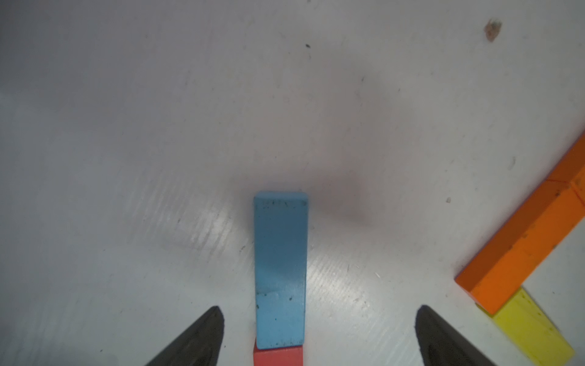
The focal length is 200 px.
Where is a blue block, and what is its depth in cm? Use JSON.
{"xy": [281, 209], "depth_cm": 10.8}
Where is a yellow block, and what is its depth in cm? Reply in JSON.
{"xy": [521, 319], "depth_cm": 14.9}
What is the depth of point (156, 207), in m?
0.113
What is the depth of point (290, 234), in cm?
11.1
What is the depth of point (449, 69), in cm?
11.6
